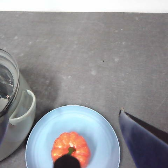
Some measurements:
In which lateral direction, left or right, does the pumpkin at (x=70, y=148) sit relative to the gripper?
right

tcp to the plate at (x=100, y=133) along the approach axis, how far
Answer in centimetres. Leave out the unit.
18

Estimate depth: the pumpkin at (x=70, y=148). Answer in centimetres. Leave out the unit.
30

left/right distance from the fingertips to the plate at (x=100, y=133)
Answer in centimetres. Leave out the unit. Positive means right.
8

